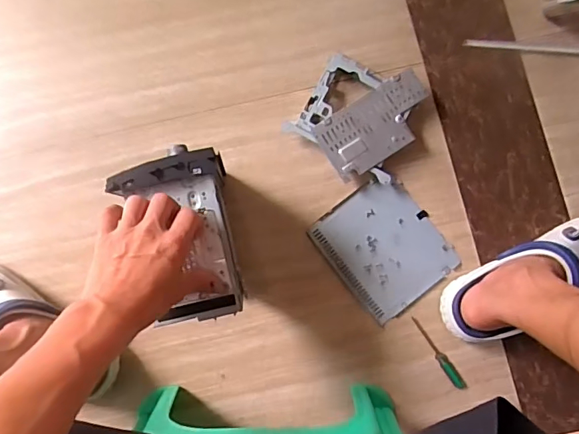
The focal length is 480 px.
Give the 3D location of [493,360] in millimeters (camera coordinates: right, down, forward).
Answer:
(286, 201, 676)

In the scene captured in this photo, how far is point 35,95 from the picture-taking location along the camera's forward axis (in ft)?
2.369

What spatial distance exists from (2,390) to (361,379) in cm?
48.4

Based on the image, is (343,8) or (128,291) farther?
(343,8)

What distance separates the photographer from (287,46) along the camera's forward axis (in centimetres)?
71.8

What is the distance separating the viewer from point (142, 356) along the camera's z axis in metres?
0.662

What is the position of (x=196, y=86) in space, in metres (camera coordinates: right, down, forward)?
(-0.138, -0.195, 0.717)

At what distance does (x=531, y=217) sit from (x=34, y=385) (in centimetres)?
63.6

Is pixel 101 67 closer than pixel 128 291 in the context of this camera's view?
No

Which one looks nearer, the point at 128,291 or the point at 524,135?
the point at 128,291

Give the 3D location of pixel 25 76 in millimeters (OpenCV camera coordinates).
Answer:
(-397, -211, 726)

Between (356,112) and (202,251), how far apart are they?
307mm

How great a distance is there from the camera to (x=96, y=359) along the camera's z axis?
36.8cm

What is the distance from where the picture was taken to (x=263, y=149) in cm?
70.0

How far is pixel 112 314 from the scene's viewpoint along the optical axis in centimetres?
39.0

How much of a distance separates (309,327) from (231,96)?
0.357m

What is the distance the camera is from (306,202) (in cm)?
69.1

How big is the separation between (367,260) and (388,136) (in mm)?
176

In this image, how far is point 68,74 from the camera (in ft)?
2.355

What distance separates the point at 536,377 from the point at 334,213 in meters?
0.359

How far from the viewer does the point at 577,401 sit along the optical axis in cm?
66.7
